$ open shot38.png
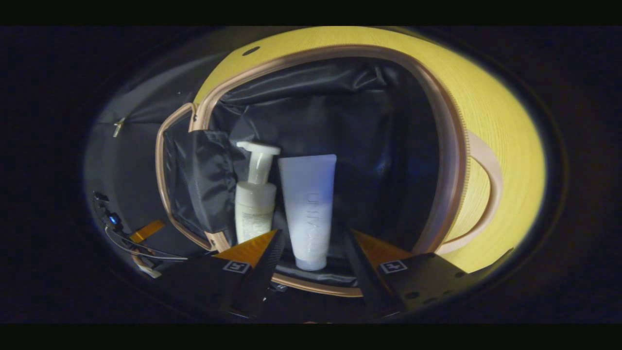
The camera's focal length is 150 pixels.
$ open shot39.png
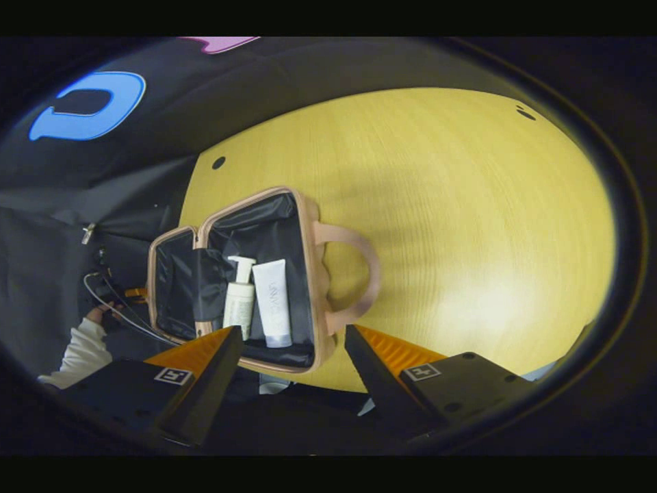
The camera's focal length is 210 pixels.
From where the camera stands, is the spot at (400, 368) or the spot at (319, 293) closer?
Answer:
the spot at (400, 368)
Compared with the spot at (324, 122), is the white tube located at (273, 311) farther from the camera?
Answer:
no
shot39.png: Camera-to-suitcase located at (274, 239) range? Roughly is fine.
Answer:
333 millimetres
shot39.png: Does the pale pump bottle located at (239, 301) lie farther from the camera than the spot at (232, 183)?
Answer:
no
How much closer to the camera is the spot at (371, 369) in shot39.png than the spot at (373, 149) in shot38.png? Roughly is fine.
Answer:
44 millimetres
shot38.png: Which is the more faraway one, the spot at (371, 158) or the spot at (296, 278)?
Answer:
the spot at (296, 278)
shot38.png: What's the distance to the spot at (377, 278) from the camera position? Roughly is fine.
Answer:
60 millimetres
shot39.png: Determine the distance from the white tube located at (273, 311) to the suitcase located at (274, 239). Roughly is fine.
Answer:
132 millimetres
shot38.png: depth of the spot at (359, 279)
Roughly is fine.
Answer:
81 millimetres
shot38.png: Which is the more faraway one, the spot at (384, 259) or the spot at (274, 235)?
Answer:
the spot at (274, 235)
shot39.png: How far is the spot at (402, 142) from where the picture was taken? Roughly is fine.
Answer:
285 millimetres
